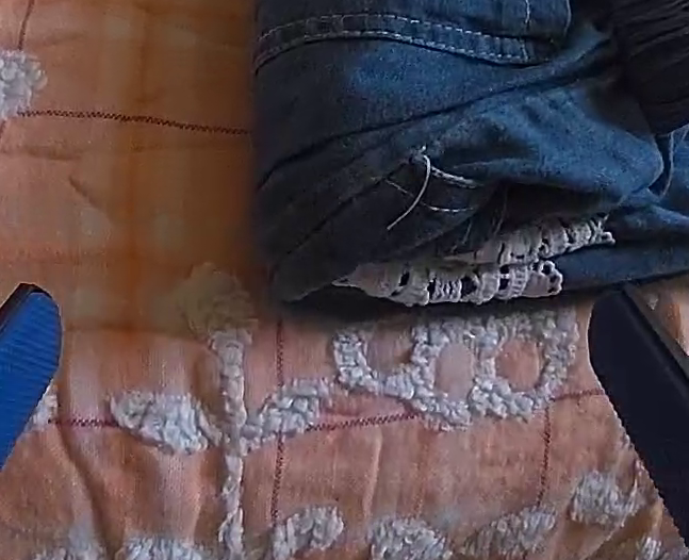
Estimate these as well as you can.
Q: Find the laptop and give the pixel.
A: I'd need a view that shows the laptop, and this one doesn't.
Q: Estimate how far from the lens the pants at [482, 53] is.
A: About 14.9 centimetres
